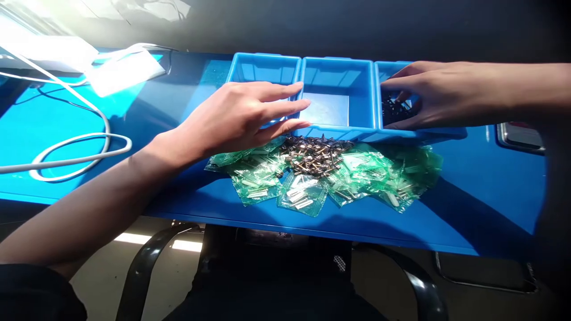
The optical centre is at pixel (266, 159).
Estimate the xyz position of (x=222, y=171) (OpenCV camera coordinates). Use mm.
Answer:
(-63, 23, 200)

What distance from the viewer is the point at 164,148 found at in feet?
0.456

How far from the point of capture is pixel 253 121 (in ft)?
0.392

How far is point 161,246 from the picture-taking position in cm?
27.9

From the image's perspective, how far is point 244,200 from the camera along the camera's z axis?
0.186 m

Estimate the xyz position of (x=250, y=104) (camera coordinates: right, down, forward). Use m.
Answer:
(-0.013, -0.058, 0.112)

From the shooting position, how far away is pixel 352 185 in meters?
0.187

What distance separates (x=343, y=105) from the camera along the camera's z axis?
235mm

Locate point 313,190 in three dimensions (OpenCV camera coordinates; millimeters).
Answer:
(62, 55, 188)

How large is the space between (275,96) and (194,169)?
6.36 inches

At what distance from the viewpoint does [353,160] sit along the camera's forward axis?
7.39 inches

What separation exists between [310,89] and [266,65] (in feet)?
0.289

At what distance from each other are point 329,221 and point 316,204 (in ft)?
0.105

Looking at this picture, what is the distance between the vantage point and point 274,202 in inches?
7.40

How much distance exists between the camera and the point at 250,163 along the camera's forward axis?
19.3 cm

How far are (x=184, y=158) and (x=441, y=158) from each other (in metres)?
0.330

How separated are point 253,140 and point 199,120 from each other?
57mm
